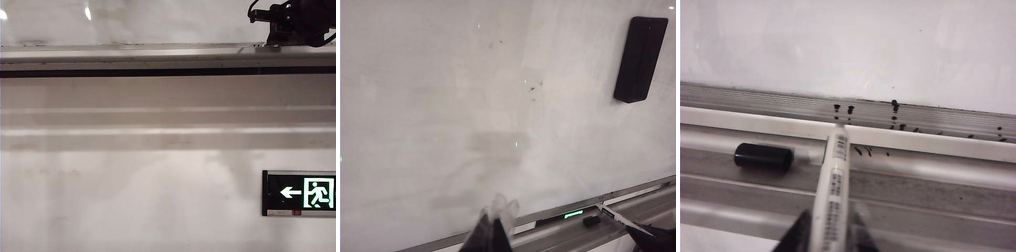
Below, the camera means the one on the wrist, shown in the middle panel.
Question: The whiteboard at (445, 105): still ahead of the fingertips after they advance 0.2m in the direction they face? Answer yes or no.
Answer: No.

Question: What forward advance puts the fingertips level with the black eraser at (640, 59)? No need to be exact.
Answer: 0.21m.

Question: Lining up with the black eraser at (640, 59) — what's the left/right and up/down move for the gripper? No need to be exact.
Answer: Right: 0.20m and up: 0.11m.

